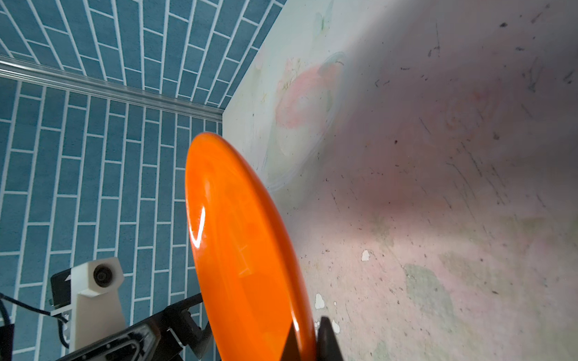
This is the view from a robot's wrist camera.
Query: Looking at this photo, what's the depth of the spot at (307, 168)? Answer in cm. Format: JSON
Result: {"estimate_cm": 32.7}
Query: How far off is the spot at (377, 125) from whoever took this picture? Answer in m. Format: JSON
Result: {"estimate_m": 0.225}
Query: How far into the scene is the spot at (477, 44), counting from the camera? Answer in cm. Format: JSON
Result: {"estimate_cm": 15.6}
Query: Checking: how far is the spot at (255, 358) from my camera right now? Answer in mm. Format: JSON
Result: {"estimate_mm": 148}
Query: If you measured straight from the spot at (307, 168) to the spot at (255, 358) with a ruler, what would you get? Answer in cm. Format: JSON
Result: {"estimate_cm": 22.3}
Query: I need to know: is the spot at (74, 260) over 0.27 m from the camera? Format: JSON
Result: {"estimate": true}
